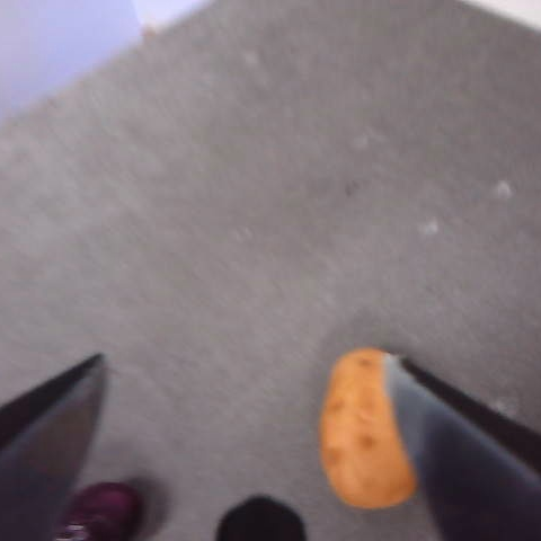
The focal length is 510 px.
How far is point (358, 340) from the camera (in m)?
0.36
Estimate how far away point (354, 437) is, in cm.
27.8
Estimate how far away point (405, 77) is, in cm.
50.5
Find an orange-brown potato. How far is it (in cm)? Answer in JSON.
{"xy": [364, 433], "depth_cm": 27.8}
